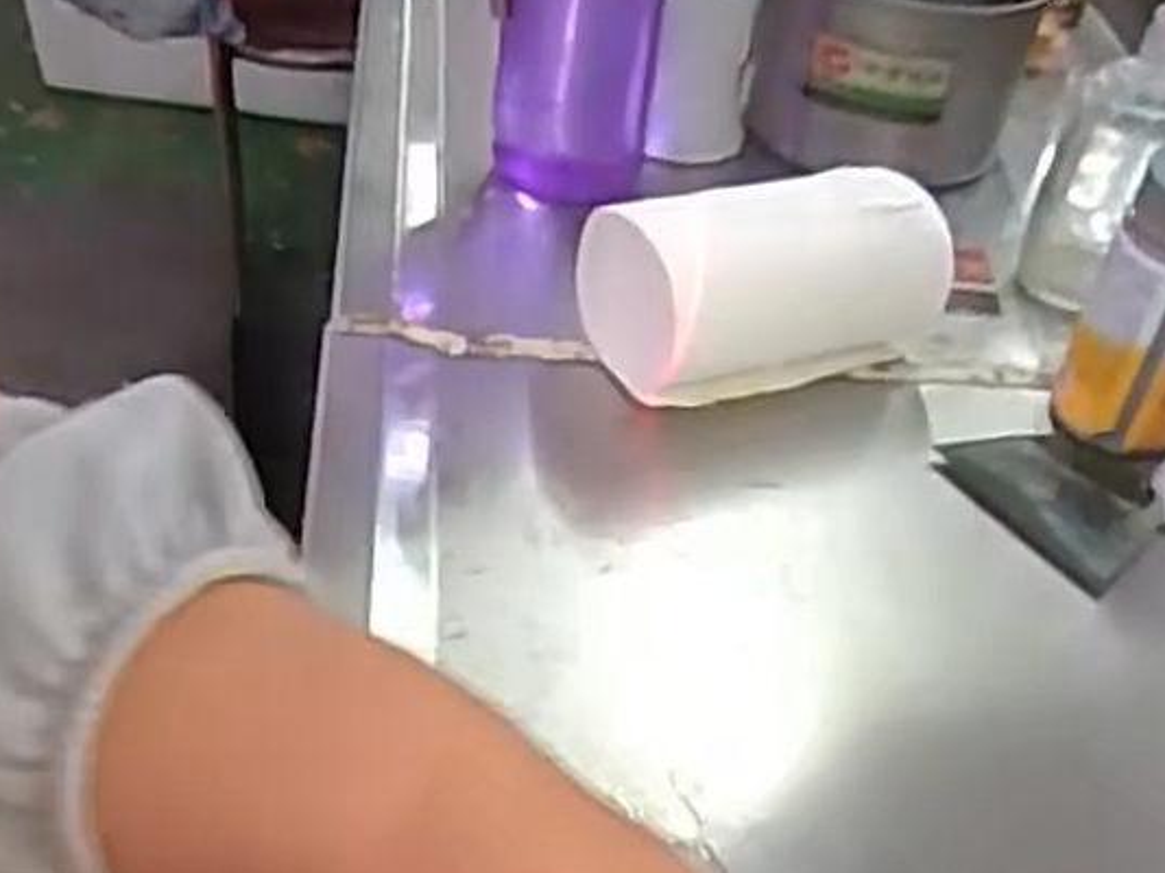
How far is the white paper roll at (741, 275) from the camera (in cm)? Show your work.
Edges: (575, 312), (954, 253)
Real span ≈ 15.1 cm
Span in pixels = √((954 − 575)² + (312 − 253)²) = 384 px
Focal length ≈ 1550 px
Depth = focal length × real span / span in pixels = 1550 × 15.1 / 384 = 61.0 cm
